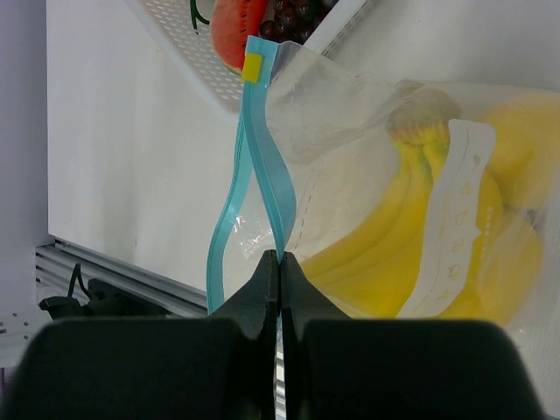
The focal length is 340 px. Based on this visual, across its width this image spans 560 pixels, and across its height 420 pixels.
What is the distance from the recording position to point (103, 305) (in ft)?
1.831

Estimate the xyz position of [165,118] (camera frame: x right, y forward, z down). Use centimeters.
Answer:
(-17.5, 50.7, -14.1)

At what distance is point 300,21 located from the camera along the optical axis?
326 mm

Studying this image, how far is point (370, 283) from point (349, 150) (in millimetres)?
140

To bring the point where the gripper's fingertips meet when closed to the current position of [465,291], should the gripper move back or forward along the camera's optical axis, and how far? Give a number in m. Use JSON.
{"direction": "forward", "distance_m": 0.139}

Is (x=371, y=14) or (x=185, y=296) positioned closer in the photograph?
(x=371, y=14)

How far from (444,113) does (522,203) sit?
0.104 metres

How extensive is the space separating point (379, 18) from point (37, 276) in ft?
2.723

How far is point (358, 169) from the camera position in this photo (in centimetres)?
35.6

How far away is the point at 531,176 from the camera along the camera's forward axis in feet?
0.927

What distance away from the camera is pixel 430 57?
1.065ft

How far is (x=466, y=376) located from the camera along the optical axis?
1.21 inches

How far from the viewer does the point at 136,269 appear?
1.896 feet

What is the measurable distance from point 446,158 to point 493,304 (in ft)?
0.433

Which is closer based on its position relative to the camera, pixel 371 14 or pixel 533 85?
pixel 533 85

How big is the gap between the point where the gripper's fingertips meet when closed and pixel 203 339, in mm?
116

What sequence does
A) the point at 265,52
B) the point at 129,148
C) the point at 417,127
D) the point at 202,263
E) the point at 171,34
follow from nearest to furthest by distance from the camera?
the point at 265,52 → the point at 417,127 → the point at 171,34 → the point at 202,263 → the point at 129,148

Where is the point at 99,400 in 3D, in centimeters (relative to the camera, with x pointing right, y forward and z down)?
(-1.6, 3.0, 1.6)

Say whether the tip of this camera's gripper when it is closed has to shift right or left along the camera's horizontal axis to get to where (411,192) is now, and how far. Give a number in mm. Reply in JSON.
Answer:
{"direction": "right", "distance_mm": 118}

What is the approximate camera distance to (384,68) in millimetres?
346

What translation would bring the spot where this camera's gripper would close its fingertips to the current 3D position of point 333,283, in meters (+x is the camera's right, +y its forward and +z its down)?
(0.046, 0.155, 0.042)

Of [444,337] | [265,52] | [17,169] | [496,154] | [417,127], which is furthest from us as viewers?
[17,169]

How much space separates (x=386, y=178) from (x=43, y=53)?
2.377 ft

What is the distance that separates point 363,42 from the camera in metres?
0.354

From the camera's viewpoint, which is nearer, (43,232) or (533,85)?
(533,85)

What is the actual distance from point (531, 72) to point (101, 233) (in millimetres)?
652

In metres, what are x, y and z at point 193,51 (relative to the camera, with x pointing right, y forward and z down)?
(-0.097, 0.367, -0.175)
